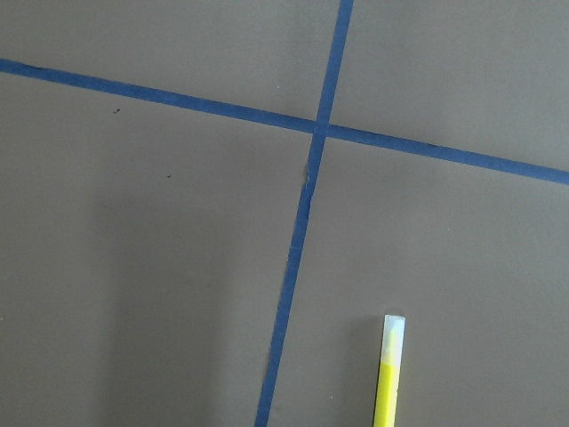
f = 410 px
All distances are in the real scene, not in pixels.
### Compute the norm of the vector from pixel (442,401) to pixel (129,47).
37.7 centimeters.

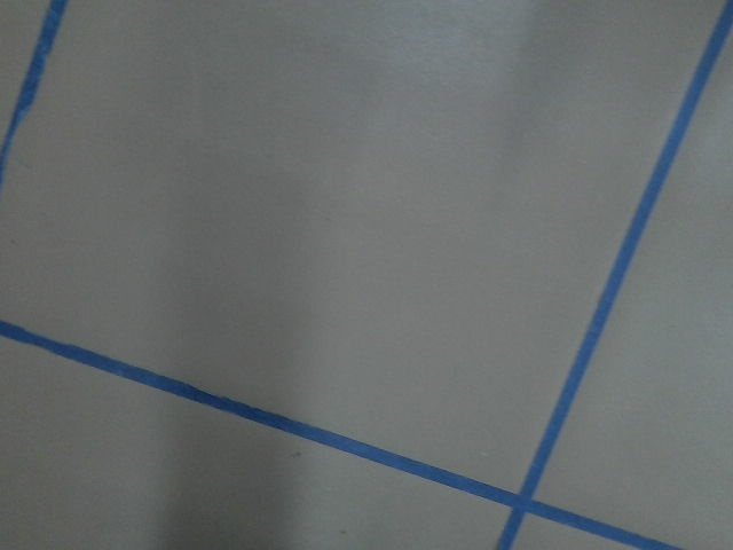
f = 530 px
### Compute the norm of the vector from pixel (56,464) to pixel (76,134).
21.9 centimeters.

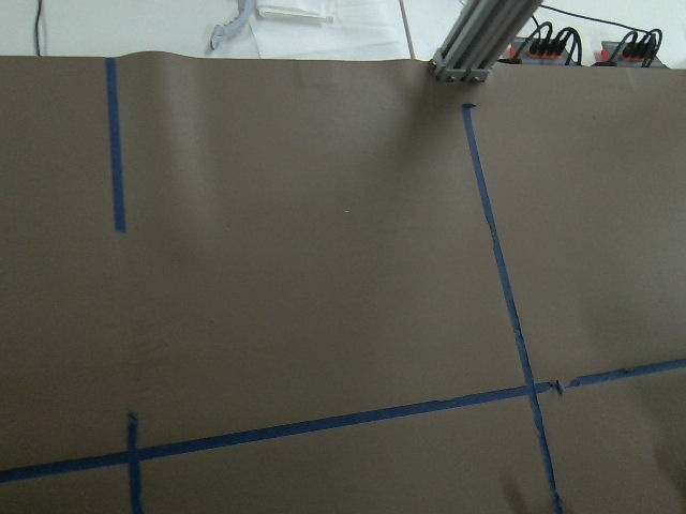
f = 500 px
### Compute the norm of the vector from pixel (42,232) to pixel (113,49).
30.2 centimeters.

